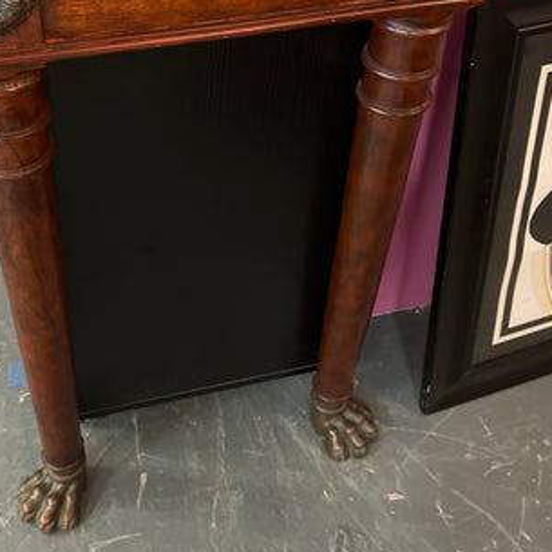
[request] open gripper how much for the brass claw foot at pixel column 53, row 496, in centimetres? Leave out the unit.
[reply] 7.2
